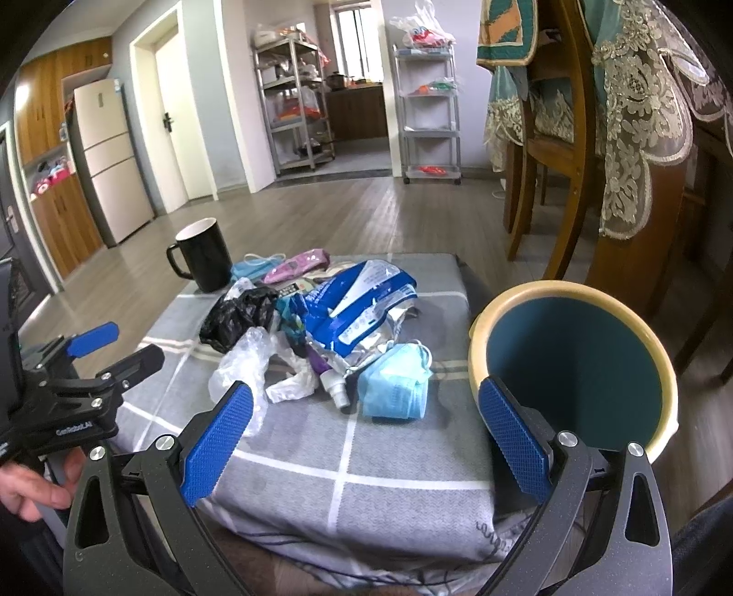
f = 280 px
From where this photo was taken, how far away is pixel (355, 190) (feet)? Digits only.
5
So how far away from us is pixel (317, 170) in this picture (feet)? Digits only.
7
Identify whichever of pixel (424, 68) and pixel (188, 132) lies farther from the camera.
pixel (188, 132)
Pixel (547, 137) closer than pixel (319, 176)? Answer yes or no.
Yes.
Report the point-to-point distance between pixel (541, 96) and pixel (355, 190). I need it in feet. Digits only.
4
